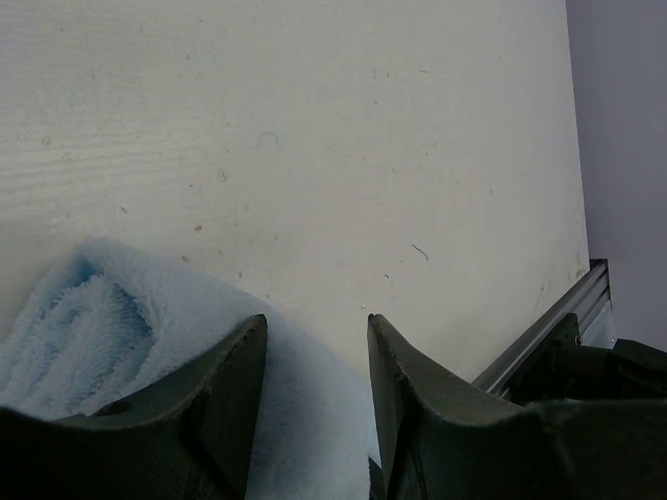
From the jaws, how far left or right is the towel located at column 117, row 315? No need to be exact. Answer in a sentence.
Lining my fingers up with the towel located at column 117, row 315 takes a sideways move of 0.07 m to the left.
